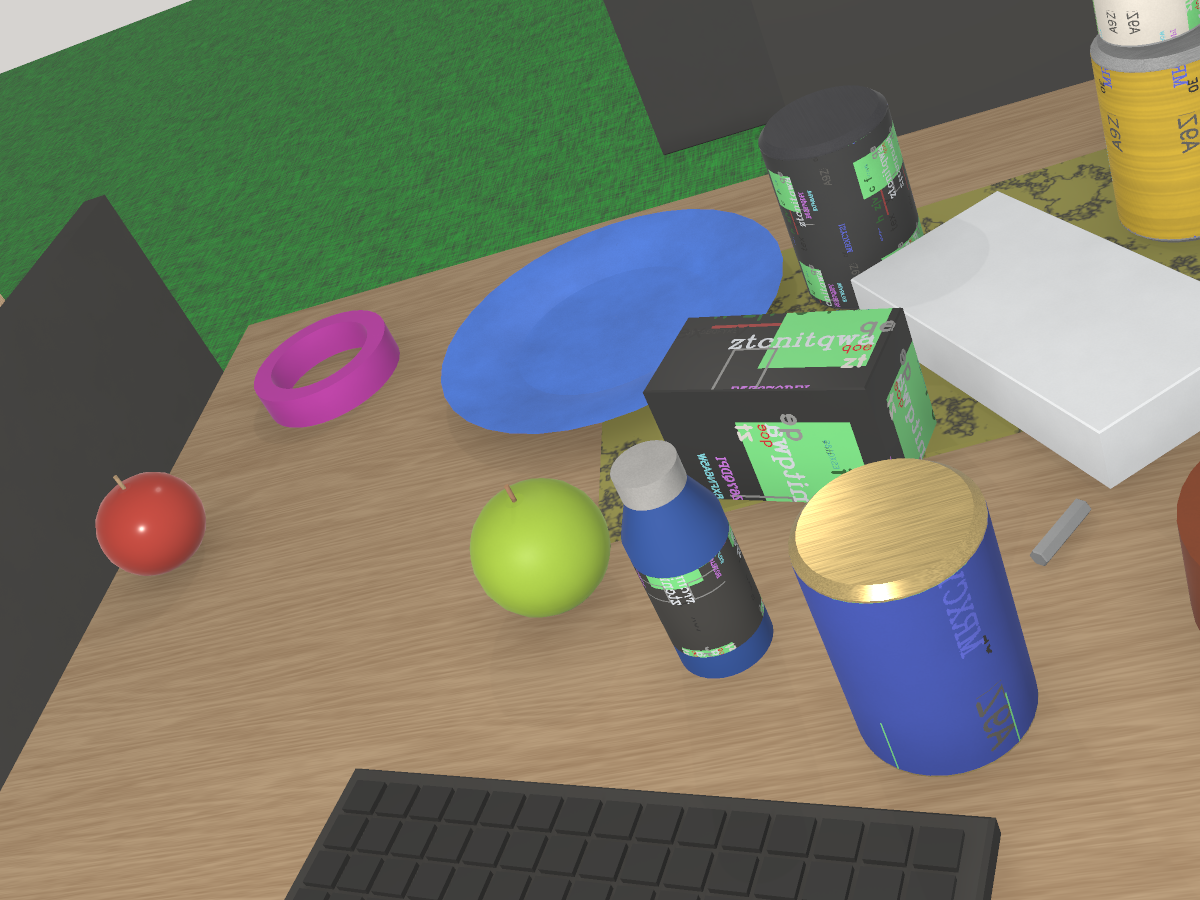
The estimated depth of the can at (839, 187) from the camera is seventy-four centimetres.
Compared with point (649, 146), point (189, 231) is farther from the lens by sixty-three centimetres.
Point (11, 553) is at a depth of eighty-eight centimetres.
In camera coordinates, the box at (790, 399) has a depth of sixty-four centimetres.
